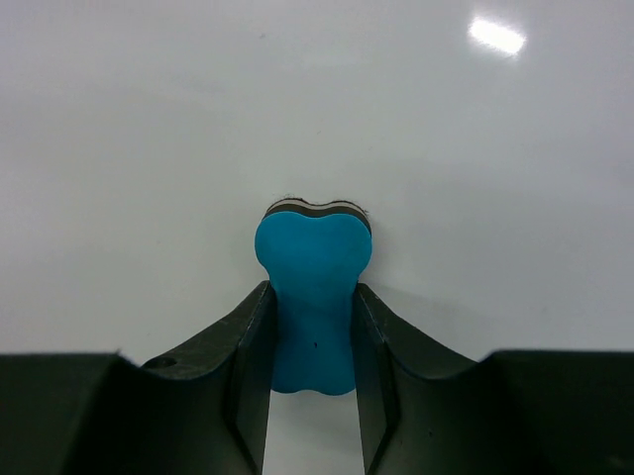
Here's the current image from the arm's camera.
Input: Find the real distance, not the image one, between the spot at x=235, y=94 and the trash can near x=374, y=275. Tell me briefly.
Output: This photo doesn't show any trash can.
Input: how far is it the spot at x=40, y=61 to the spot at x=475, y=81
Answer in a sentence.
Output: A straight line from the spot at x=40, y=61 to the spot at x=475, y=81 would be 15.3 centimetres long.
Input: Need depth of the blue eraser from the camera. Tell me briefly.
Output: The depth of the blue eraser is 12.1 centimetres.
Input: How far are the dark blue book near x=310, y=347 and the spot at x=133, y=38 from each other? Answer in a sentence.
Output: The camera can't see the dark blue book from here.
